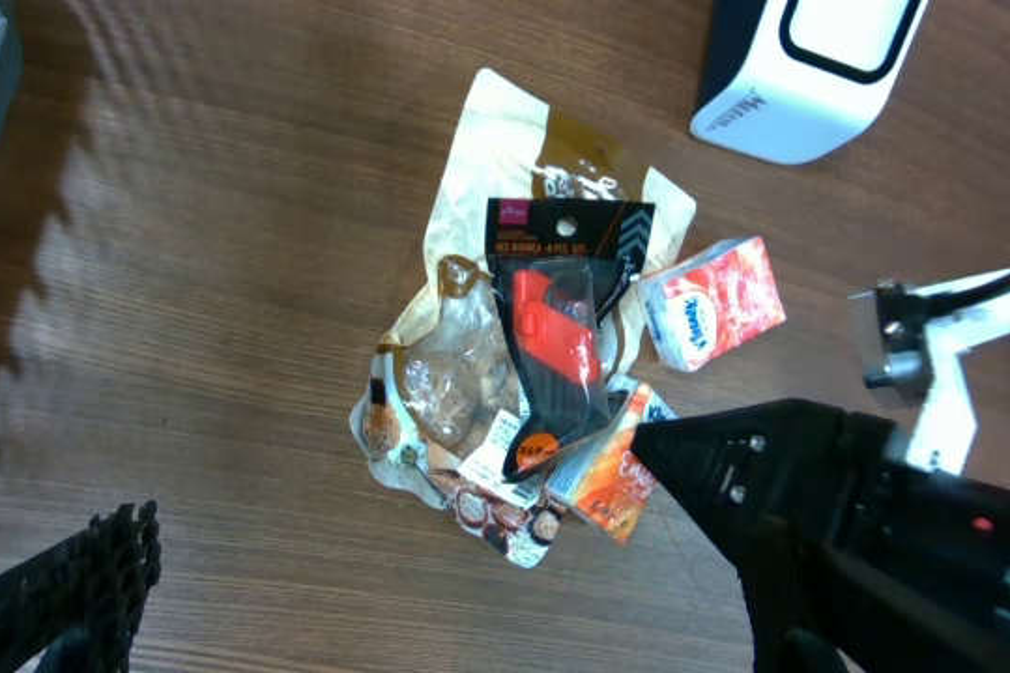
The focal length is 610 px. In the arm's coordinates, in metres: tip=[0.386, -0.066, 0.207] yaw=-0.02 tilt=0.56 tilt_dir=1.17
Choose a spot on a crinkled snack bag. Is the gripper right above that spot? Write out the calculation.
Crinkled snack bag: pixel (440, 410)
Spot straight below the gripper: (341, 430)
Error right in the image ≈ 0.044 m
Error up in the image ≈ 0.012 m
Image right, in the arm's axes = (cos(yaw), sin(yaw)) = (cos(-0.02), sin(-0.02)) = (1.000, -0.020)
Image up, in the arm's axes = (-sin(yaw), cos(yaw)) = (0.020, 1.000)
Move = error right · image right + error up · image up = 0.044 · (1.000, -0.020) + 0.012 · (0.020, 1.000) = (0.044, 0.011) m
New position = tip + move = (0.386, -0.066) + (0.044, 0.011) = (0.430, -0.055) m
Distance to move = √(0.044² + 0.011²) = 0.045 m
Lined up (within 0.02 m)? 0.045 ≥ 0.02, so no
